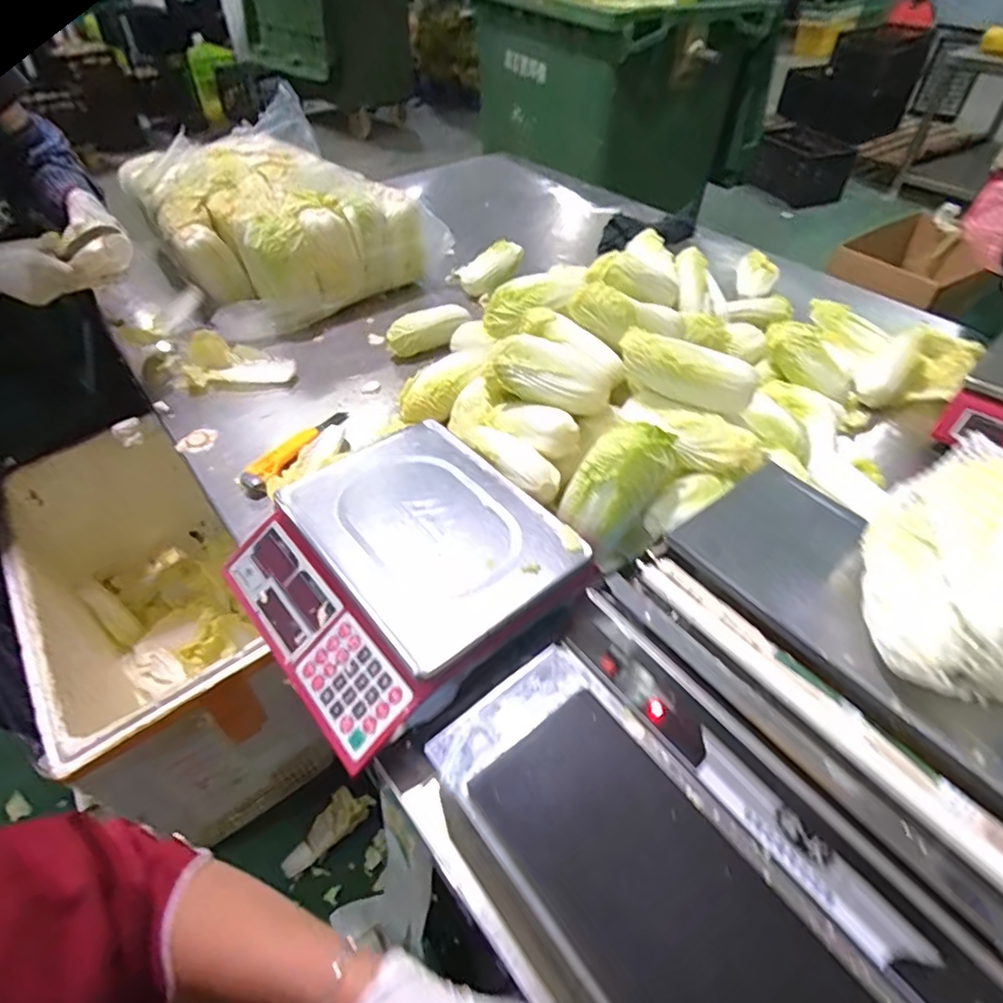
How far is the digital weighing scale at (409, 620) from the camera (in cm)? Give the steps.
Edge pixels: (324, 736), (578, 533)
Real size ≈ 35.4 cm
Apparent size = √((578 - 324)² + (736 - 533)²) = 325 px
Focal length ≈ 590 px
Distance from the camera = focal length × real size / apparent size = 590 × 35.4 / 325 = 64.3 cm
